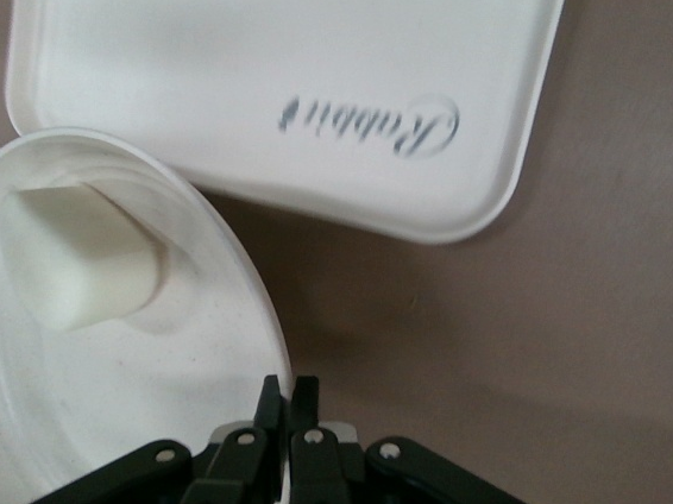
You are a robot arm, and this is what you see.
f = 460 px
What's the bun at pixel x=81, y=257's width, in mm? 59 millimetres
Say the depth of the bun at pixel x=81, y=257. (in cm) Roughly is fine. 18 centimetres
